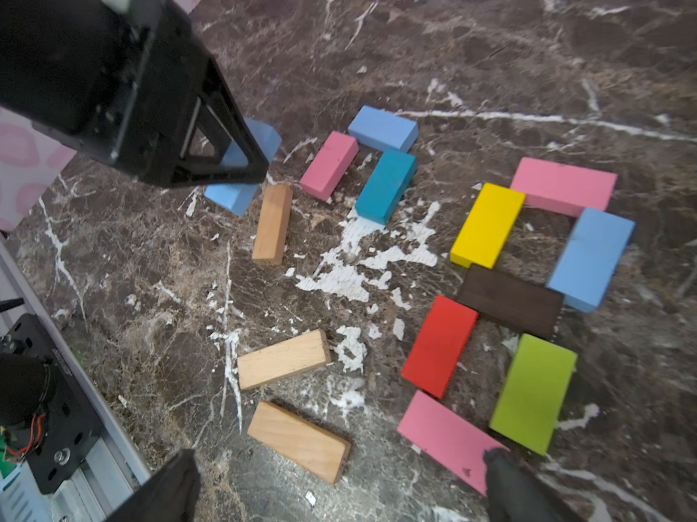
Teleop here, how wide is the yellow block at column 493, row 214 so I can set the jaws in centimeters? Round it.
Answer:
3
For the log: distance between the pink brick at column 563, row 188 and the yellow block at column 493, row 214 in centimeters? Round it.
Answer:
5
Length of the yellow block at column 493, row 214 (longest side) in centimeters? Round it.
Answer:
6
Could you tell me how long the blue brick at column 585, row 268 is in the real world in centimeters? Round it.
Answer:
6
